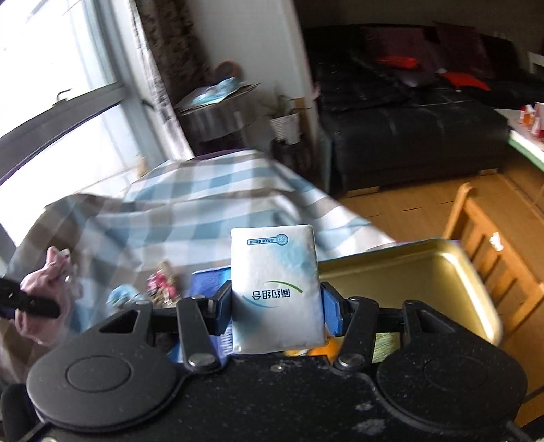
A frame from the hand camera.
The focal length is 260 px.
**Tell me how far into the scene the wooden chair at <492, 259> sits, measured from the camera. Answer in mm. Tell me briefly.**
263 mm.

**between the black sofa at <409, 128> and the white tissue pack at <276, 289> which is further from camera
Tell me briefly.**
Farther: the black sofa

**What is the true 3D distance from the white tissue pack at <276, 289> to the wooden chair at <492, 259> in mm? Tell me briefly.**
About 345 mm apart.

